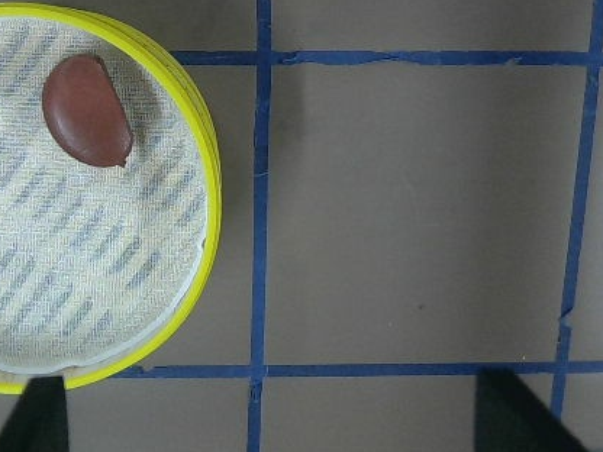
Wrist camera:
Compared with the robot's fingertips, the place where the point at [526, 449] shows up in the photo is lower.
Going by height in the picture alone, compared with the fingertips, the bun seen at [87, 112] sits higher.
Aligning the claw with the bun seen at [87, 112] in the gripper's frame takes 8.3 cm to the left and 5.5 cm up.
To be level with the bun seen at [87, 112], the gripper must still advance 21.0 cm.
